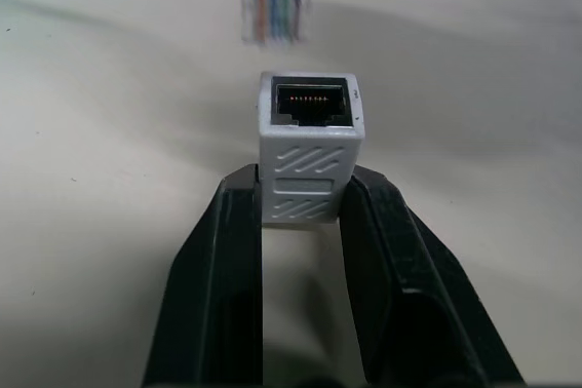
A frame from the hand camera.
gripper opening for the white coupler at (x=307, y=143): 2.0 cm
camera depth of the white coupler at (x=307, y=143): 8.0 cm
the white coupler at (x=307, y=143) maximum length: 3.6 cm
